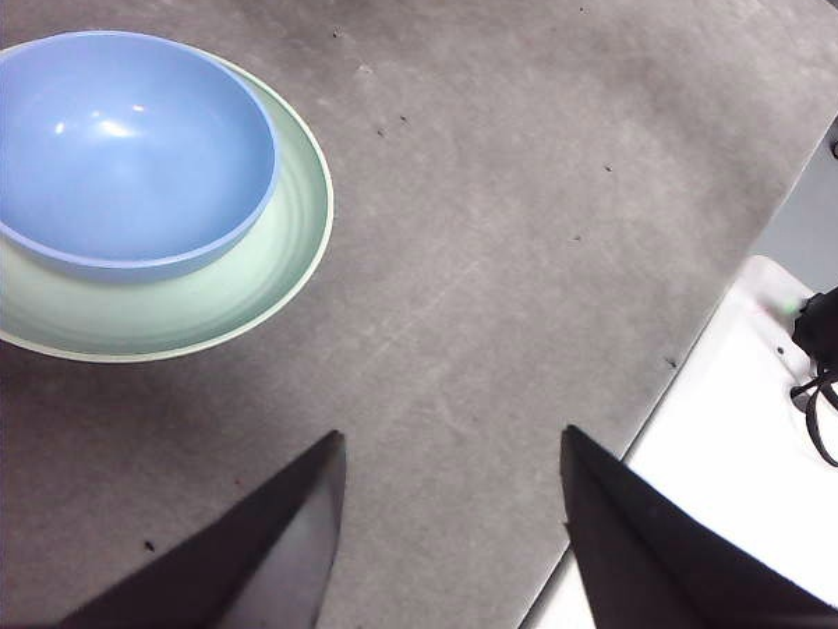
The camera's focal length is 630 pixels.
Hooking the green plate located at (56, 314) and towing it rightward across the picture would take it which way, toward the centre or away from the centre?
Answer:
toward the centre
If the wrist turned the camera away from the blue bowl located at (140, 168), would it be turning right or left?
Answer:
right
